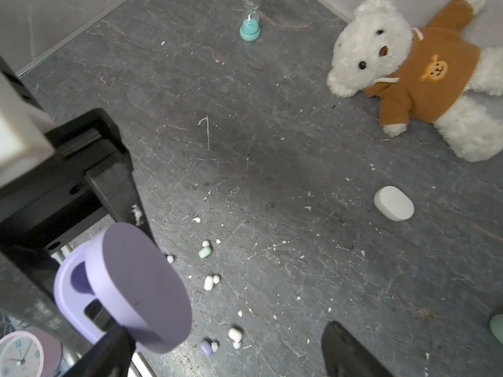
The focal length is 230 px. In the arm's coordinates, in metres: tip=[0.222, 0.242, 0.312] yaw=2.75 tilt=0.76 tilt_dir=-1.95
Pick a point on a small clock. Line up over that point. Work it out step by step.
Small clock: pixel (24, 356)
Going straight down, the gripper lands at: (229, 288)
Offset right in the image ≈ -0.299 m
Offset up in the image ≈ -0.086 m
Image right, in the arm's axes = (cos(yaw), sin(yaw)) = (cos(2.75), sin(2.75)) = (-0.924, 0.382)
Image up, in the arm's axes = (-sin(yaw), cos(yaw)) = (-0.382, -0.924)
Move = offset right × image right + offset up × image up = -0.299 × (-0.924, 0.382) + (-0.086) × (-0.382, -0.924) = (0.309, -0.035) m
Target = tip + move = (0.222, 0.242) + (0.309, -0.035) = (0.531, 0.207) m
Distance to move = √(0.309² + (-0.035)²) = 0.311 m
Lined up to begin with (within 0.02 m)? 0.311 ≥ 0.02, so no
